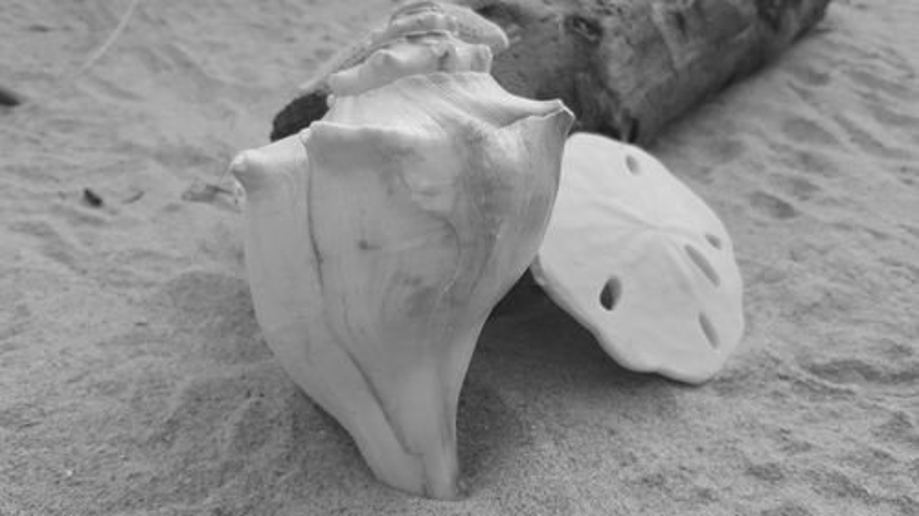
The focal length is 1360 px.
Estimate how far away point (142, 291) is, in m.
0.571
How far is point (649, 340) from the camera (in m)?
0.517
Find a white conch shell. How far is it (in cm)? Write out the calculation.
Position in the image: (397, 246)
Edge pixels: (368, 463), (445, 33)
Span in pixels = sqrt((445 - 368)^2 + (463 - 33)^2) = 437 px
True span ≈ 13.8 cm
Distance = focal length * true span / span in pixels = 1360 * 13.8 / 437 = 42.9 cm
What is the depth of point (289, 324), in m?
0.437
